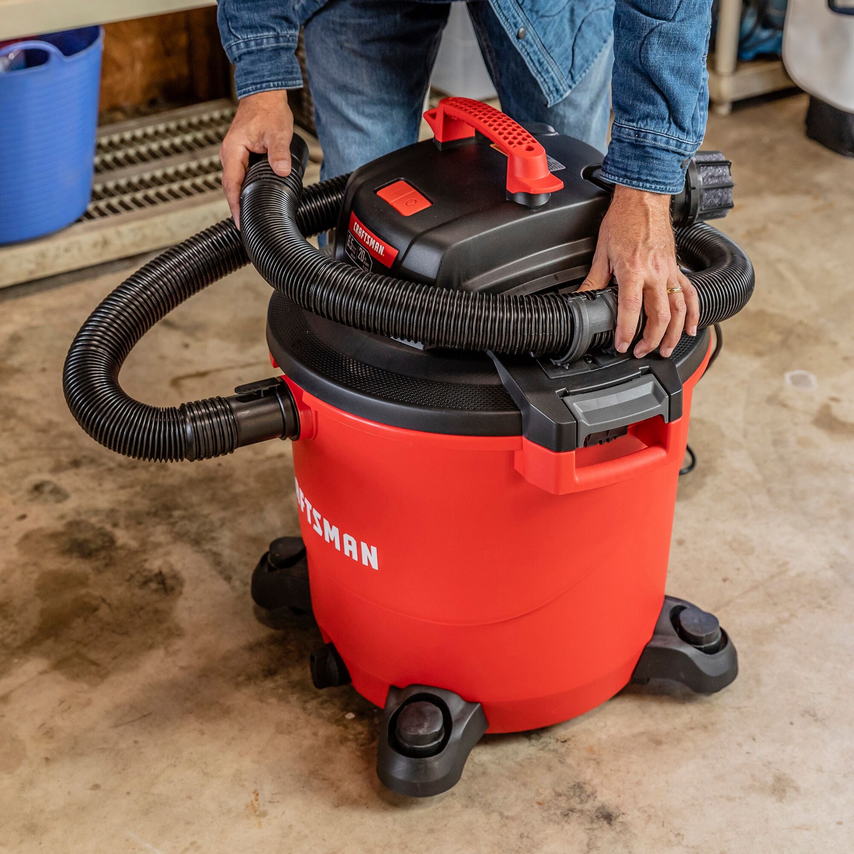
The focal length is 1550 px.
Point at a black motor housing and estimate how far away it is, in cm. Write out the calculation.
Location: (473, 217)
Endpoints: (340, 222), (606, 209)
Apparent span = sqrt((606 - 340)^2 + (222 - 209)^2) = 266 px
True span: about 28.7 cm
Distance from the camera = focal length * true span / apparent span = 1550 * 28.7 / 266 = 167.2 cm
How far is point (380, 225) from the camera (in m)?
1.68
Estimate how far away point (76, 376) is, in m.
1.73
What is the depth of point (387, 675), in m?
1.86
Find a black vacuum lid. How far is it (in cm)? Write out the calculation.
Location: (451, 377)
Endpoints: (277, 364), (680, 394)
Apparent span = sqrt((680 - 277)^2 + (394 - 364)^2) = 404 px
True span: about 42.4 cm
Distance from the camera = focal length * true span / apparent span = 1550 * 42.4 / 404 = 162.7 cm
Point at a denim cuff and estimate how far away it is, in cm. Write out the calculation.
Location: (646, 159)
Endpoints: (607, 153), (686, 165)
Apparent span = sqrt((686 - 607)^2 + (165 - 153)^2) = 80 px
True span: about 8.5 cm
Distance from the camera = focal length * true span / apparent span = 1550 * 8.5 / 80 = 164.7 cm
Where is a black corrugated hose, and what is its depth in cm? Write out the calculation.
Location: (324, 299)
Endpoints: (73, 345), (739, 252)
Apparent span = sqrt((739 - 73)^2 + (345 - 252)^2) = 672 px
True span: about 72.9 cm
Distance from the camera = focal length * true span / apparent span = 1550 * 72.9 / 672 = 168.1 cm
